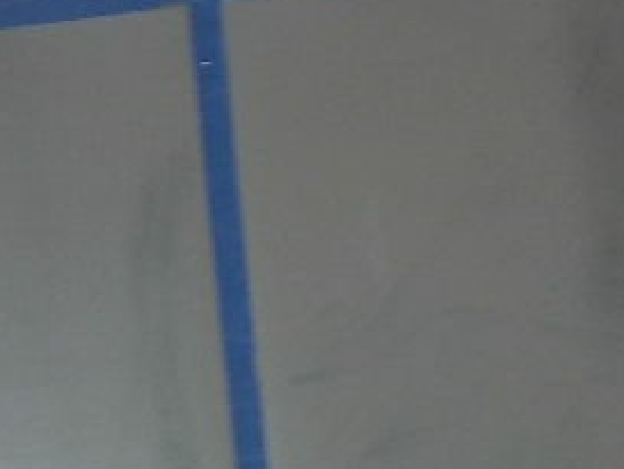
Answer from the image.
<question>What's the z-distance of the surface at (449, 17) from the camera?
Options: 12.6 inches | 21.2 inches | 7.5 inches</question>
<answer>12.6 inches</answer>
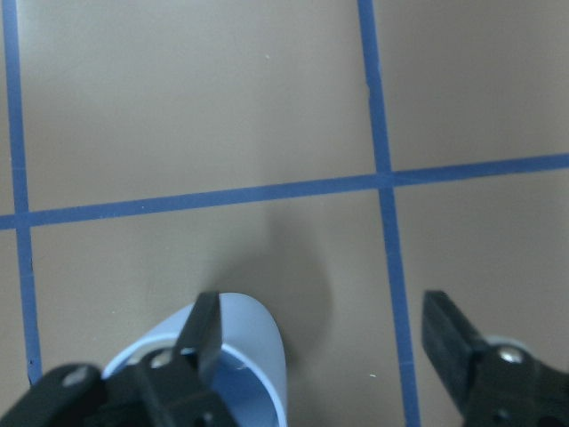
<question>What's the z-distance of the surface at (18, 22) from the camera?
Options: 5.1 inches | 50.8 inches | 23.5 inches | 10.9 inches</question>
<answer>10.9 inches</answer>
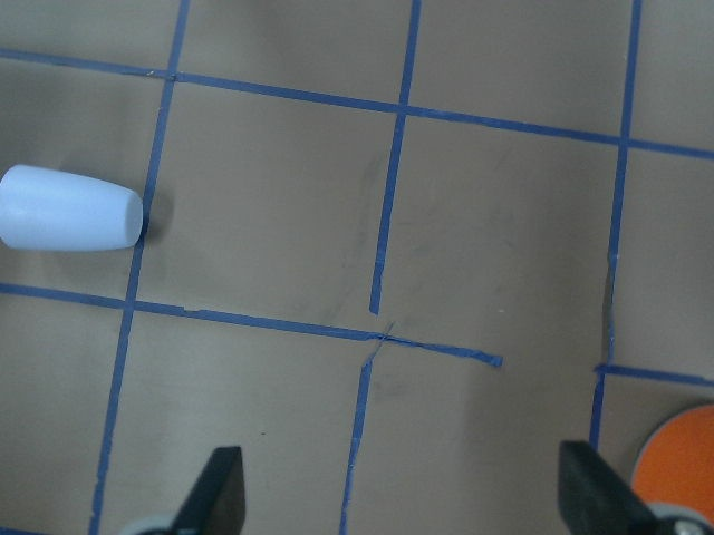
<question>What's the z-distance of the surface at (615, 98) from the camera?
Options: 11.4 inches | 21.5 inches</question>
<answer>21.5 inches</answer>
